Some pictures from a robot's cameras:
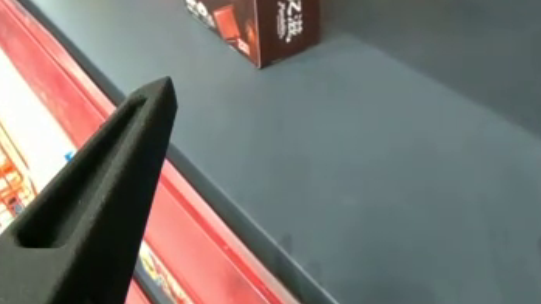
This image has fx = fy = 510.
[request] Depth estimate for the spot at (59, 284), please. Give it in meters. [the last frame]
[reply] 0.077 metres.
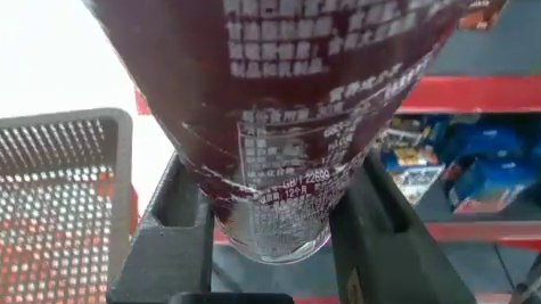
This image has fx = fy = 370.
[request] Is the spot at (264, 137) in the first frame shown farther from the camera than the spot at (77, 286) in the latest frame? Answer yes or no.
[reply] No.
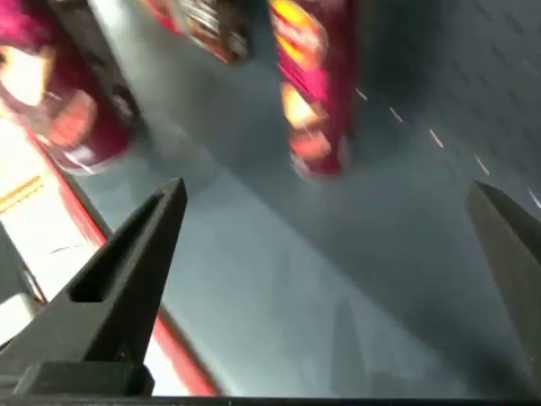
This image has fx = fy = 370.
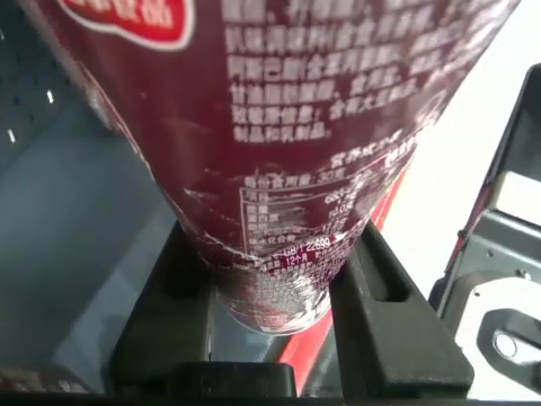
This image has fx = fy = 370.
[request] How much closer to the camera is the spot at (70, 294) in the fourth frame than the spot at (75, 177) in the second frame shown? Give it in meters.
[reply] 0.197 metres.
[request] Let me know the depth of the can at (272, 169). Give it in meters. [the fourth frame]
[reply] 0.046 metres.
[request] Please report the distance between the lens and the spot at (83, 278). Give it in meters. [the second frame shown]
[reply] 0.400 metres.
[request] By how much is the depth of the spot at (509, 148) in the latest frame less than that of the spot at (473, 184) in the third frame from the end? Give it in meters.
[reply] 0.182 metres.
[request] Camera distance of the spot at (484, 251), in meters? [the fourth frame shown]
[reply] 0.399 metres.
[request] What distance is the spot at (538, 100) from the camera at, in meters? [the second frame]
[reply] 0.465 metres.
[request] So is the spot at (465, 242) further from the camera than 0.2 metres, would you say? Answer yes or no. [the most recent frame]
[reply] Yes.
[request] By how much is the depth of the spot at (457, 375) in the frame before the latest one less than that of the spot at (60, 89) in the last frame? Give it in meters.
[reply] 0.063 metres.
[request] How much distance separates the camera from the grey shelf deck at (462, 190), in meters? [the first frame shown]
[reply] 0.218 metres.
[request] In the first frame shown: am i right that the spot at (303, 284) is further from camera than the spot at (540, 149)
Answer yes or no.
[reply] No.
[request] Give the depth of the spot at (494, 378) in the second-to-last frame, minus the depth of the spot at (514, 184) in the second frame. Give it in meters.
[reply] -0.313 metres.
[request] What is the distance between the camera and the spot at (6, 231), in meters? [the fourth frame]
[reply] 0.281 metres.
